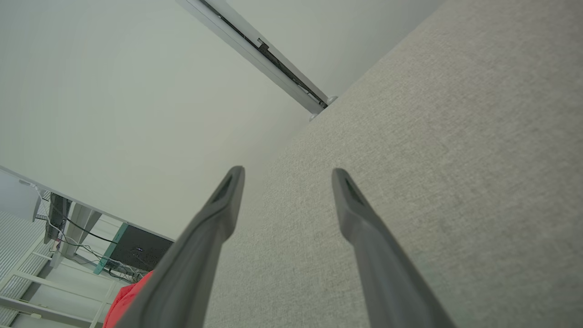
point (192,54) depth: 599 mm
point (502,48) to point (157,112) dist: 797 mm
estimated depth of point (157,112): 702 mm
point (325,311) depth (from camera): 167 mm
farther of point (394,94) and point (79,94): point (79,94)
